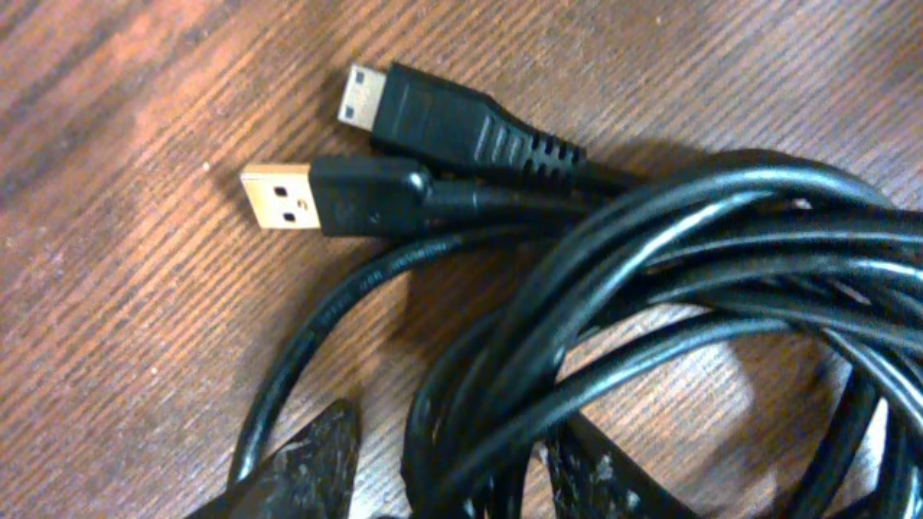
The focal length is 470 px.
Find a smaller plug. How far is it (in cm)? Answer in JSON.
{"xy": [380, 101], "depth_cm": 8.6}
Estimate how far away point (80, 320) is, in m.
0.097
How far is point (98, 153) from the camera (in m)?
0.092
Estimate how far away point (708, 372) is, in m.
0.104
